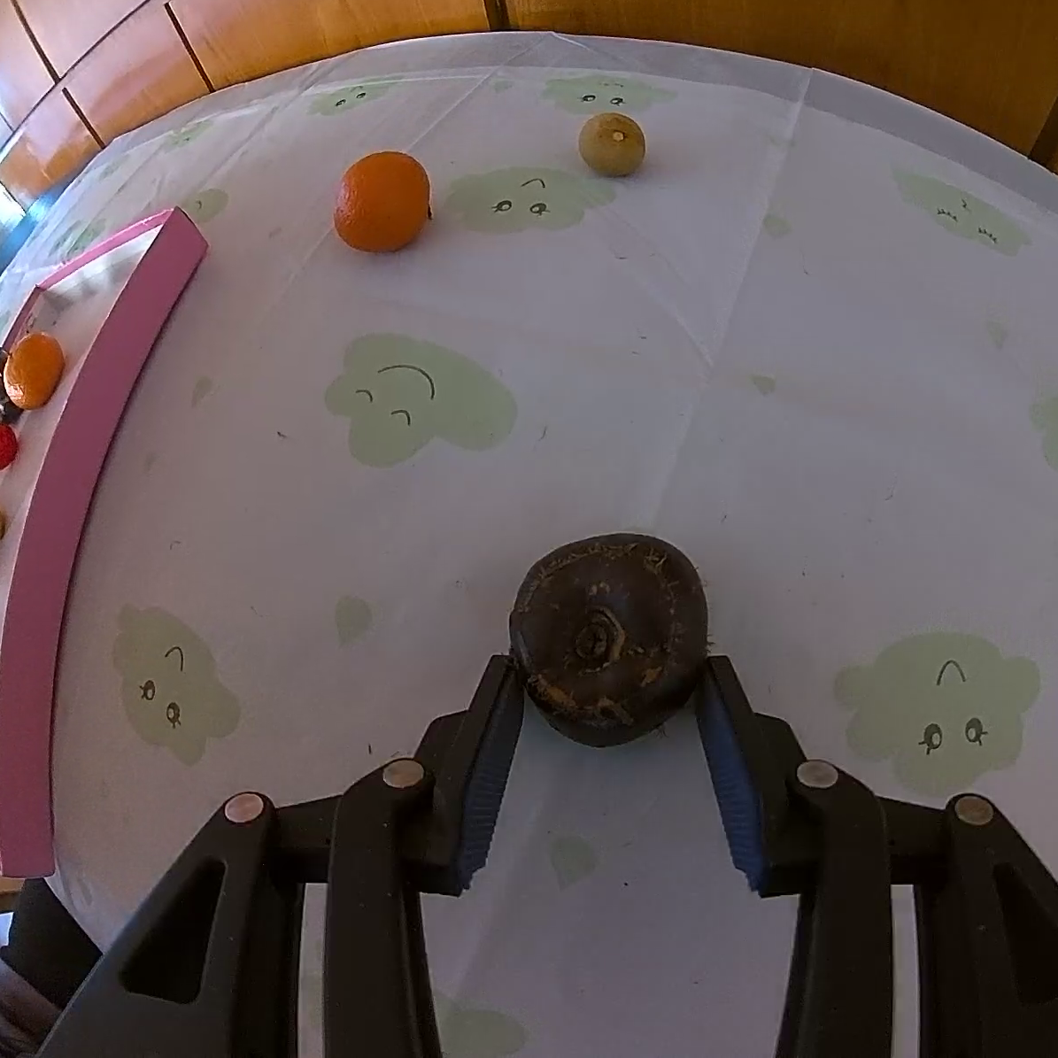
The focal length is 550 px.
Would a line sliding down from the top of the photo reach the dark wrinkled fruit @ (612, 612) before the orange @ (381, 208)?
no
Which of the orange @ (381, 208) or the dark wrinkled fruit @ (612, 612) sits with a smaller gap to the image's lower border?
the dark wrinkled fruit
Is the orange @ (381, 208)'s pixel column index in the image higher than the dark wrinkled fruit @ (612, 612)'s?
no
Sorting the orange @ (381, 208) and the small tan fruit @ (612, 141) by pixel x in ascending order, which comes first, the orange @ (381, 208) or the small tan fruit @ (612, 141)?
the orange
